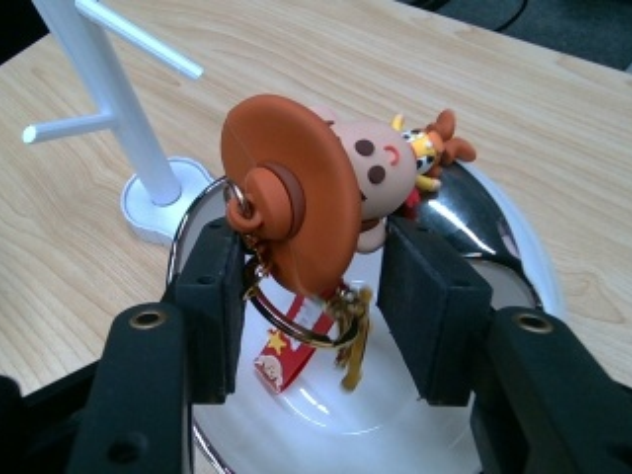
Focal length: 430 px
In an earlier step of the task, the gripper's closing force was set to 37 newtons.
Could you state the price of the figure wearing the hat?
That cannot be determined from the photo.

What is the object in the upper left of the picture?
It is a white stand with an upright post and protruding pegs.

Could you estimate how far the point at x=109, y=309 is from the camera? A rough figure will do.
approximately 24cm

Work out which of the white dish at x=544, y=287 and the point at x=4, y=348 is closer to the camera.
the white dish at x=544, y=287

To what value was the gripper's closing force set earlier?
37 newtons.

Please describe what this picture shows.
A black two-fingered gripper is positioned around a keychain with a cartoon figure in a brown hat, above a white and metallic dish-like object on a wooden-patterned table beside a white stand with pegs.

